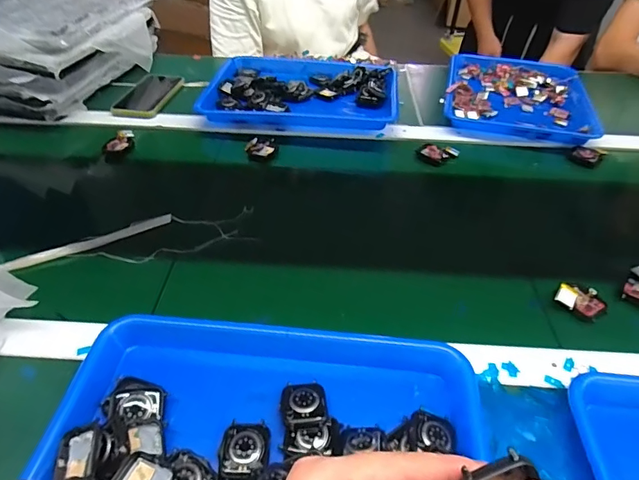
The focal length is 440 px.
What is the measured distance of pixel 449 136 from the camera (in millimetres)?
720

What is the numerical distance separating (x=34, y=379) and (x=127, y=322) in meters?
0.10

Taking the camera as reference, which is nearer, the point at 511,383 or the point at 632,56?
the point at 511,383

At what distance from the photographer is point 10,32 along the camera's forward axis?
0.66 m

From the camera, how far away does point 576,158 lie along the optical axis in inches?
26.97

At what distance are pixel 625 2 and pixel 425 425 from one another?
1056mm

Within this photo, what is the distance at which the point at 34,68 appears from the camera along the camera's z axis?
26.75 inches

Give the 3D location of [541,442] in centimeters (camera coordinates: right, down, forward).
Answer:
(18.3, 16.7, 36.5)

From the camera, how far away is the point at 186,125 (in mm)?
730

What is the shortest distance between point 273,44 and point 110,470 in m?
0.93

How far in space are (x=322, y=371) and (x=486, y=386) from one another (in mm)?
150

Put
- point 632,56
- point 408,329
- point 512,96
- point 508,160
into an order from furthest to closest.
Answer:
point 632,56
point 512,96
point 508,160
point 408,329

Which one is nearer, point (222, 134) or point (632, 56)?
point (222, 134)

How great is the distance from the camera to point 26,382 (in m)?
0.39

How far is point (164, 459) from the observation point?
0.33m

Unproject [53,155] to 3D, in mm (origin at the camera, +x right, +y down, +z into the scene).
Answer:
(-474, -151, 786)

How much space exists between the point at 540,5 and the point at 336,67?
0.80m

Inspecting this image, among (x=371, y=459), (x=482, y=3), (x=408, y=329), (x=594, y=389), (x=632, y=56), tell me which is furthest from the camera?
(x=482, y=3)

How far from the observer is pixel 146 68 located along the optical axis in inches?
34.37

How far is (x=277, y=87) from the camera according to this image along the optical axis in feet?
2.50

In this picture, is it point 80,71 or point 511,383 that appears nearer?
point 511,383

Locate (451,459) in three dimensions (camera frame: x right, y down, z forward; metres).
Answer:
(0.061, 0.101, 0.203)

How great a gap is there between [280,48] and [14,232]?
0.69 metres
